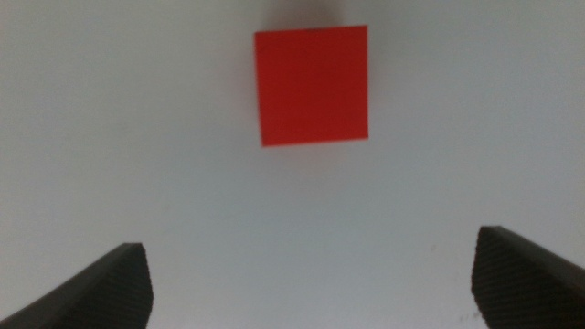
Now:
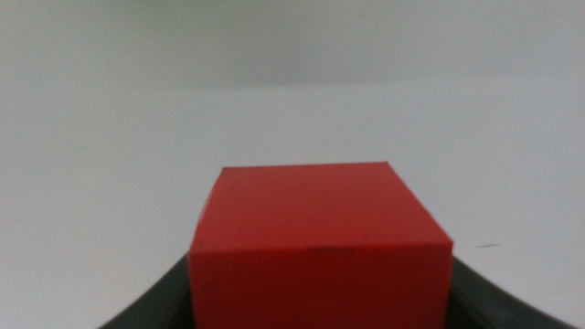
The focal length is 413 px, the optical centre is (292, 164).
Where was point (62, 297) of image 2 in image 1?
[419, 219]
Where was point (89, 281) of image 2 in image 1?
[444, 205]
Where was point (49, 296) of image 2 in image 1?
[409, 218]
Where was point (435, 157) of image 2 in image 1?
out of view
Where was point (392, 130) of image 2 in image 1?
out of view
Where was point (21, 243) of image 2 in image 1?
[397, 171]
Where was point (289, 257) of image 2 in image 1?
moved
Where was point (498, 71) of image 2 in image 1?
out of view
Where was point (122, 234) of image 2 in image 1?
[479, 164]
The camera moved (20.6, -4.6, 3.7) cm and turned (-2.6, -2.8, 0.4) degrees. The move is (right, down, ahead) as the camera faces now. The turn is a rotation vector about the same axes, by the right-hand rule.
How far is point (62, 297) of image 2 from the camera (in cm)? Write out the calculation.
Same point in image 1: (419, 219)
Lens distortion: small
Without the rotation = (419, 219) rotated by (2.6, 2.8, -0.4) degrees = (441, 200)
Shift in x = 441 - 62 = 379 px
Pixels from centre = 441 - 292 = 149 px
Depth = (focal length · move right - pixels from centre · move ahead) / shift = (413 · 20.6 - 149 · 3.7) / 379 = (8507.8 - 551.3) / 379 = 7956.5 / 379 = 21.0 cm
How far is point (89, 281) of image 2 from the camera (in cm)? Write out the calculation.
Same point in image 1: (444, 205)
Lens distortion: small
Without the rotation = (444, 205) rotated by (2.6, 2.8, -0.4) degrees = (467, 186)
Shift in x = 467 - 89 = 378 px
Pixels from centre = 467 - 292 = 175 px
Depth = (focal length · move right - pixels from centre · move ahead) / shift = (413 · 20.6 - 175 · 3.7) / 378 = (8507.8 - 647.5) / 378 = 7860.3 / 378 = 20.8 cm
